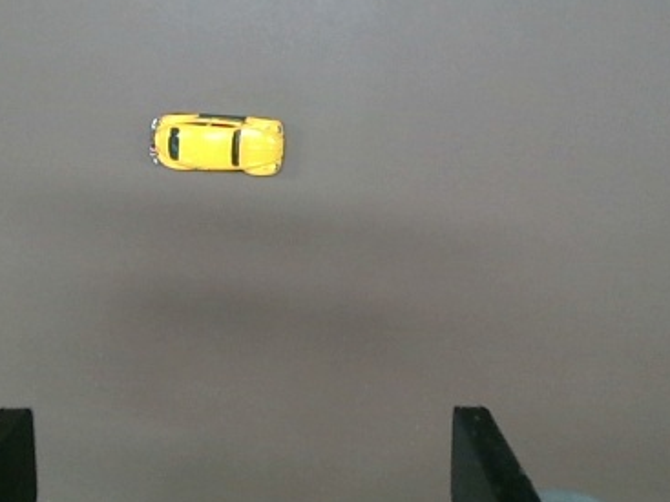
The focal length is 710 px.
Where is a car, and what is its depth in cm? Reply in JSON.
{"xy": [188, 141], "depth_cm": 56.3}
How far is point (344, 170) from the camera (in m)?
0.60
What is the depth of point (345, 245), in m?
0.61
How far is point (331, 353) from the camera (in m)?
0.62
